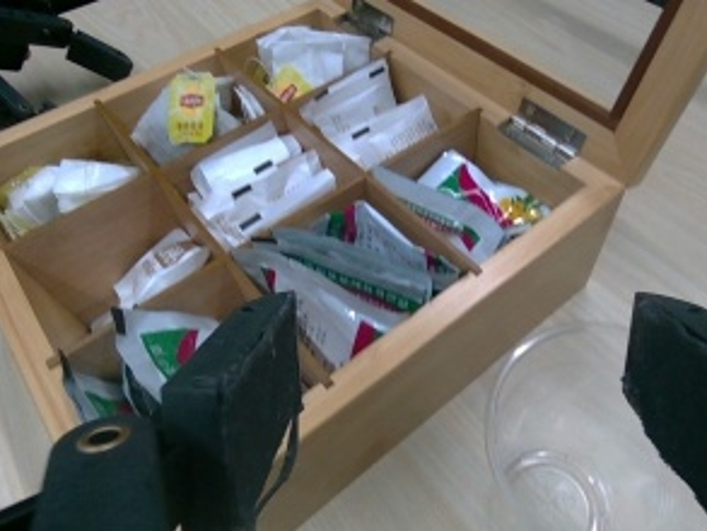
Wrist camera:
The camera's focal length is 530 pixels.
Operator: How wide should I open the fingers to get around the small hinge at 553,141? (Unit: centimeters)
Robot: About 1.8 centimeters.
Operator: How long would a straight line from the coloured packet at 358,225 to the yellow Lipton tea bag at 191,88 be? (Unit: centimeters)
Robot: About 10.9 centimeters.
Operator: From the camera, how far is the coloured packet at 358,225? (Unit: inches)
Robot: About 8.9 inches.
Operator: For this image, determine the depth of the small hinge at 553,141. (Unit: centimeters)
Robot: About 24.3 centimeters.
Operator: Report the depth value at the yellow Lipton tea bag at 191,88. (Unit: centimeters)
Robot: About 24.9 centimeters.
